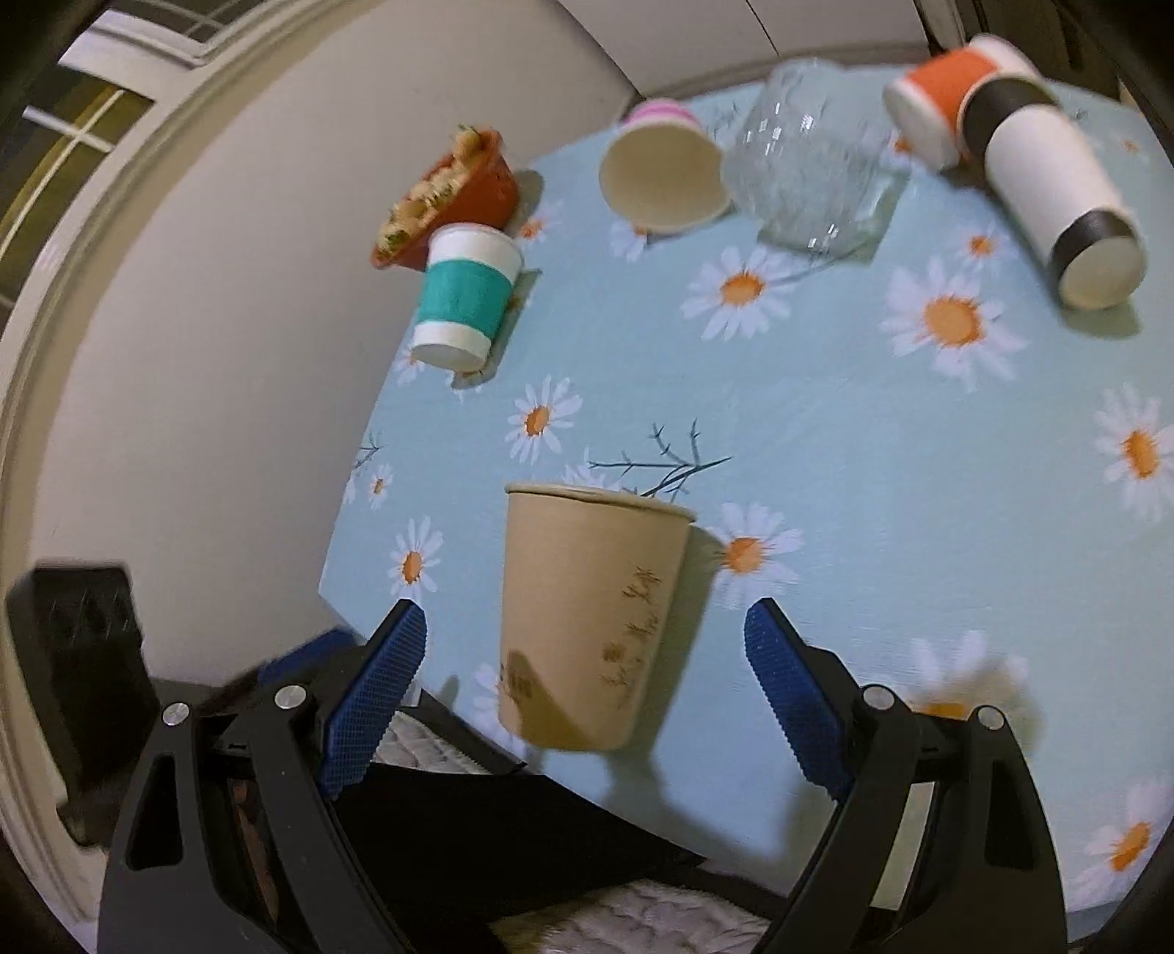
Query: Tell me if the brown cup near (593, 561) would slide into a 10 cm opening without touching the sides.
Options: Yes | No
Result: Yes
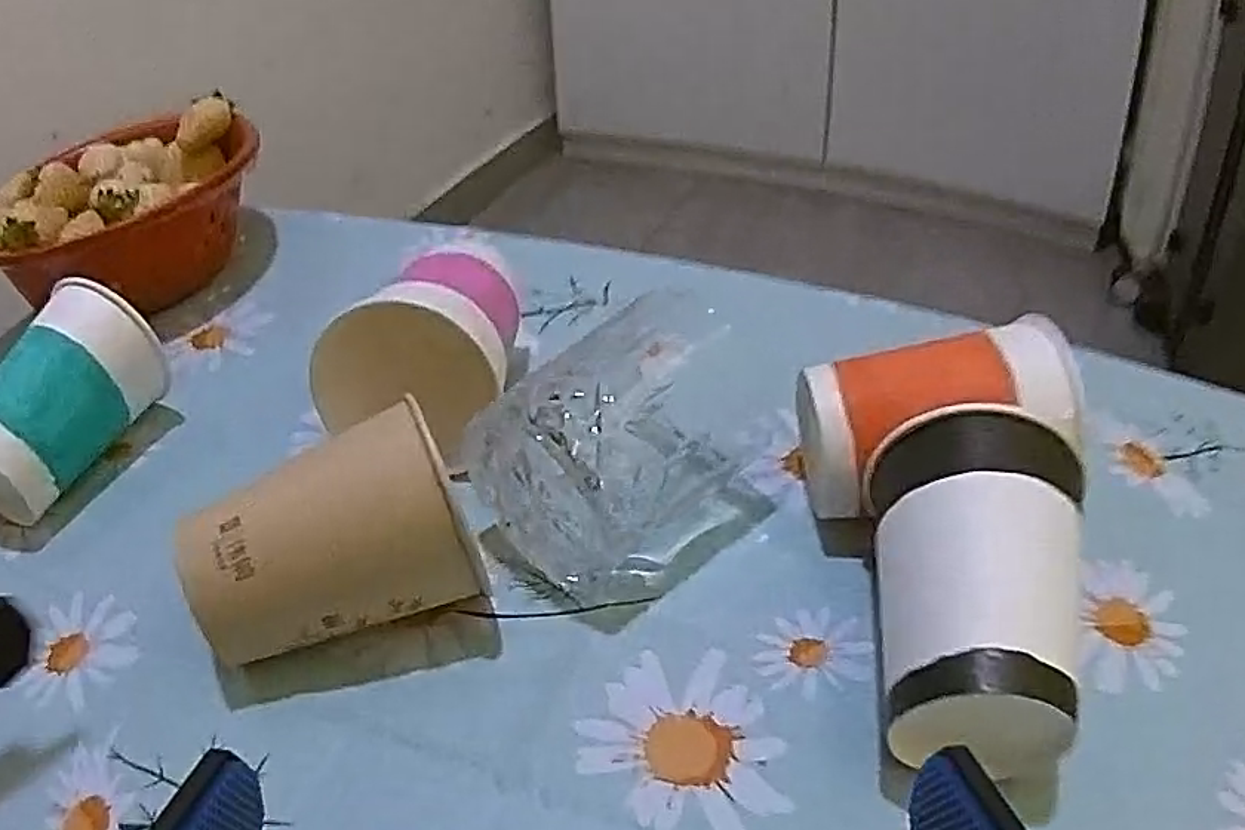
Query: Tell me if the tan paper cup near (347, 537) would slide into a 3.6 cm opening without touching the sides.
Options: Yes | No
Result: No
